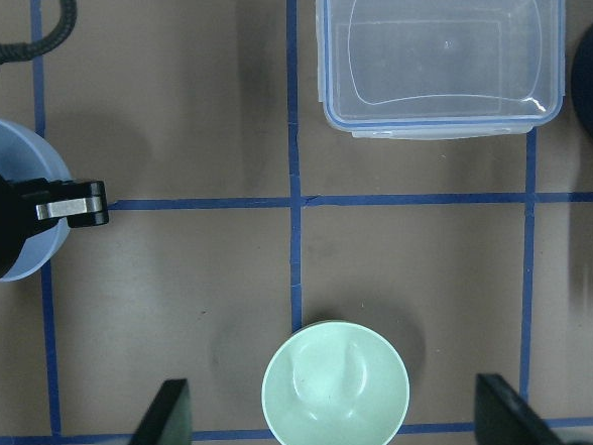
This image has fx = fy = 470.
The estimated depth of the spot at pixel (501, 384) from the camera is 13.6 centimeters.
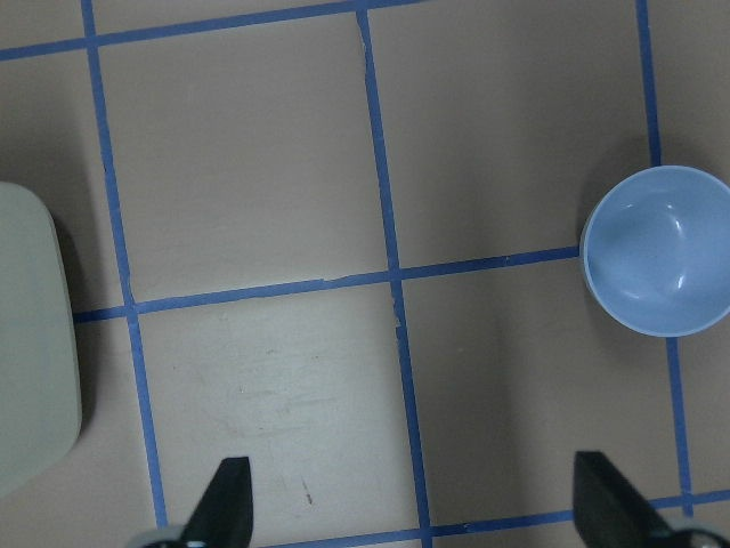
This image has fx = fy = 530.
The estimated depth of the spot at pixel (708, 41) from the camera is 45.6 centimeters.
